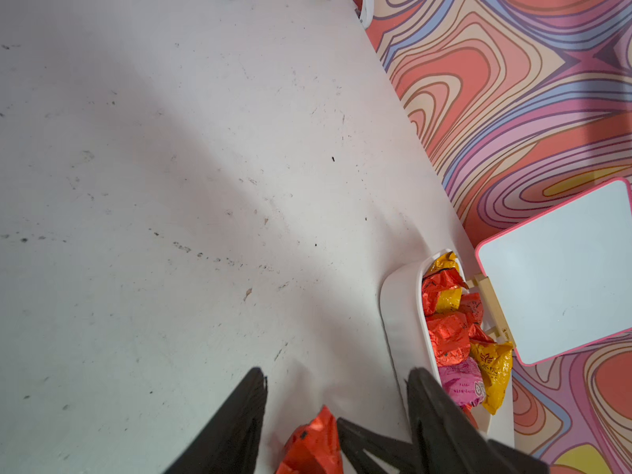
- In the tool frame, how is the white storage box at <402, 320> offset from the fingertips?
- right: 3.1 in, then down: 5.5 in, then forward: 6.9 in
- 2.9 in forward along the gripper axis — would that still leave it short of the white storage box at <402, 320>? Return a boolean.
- true
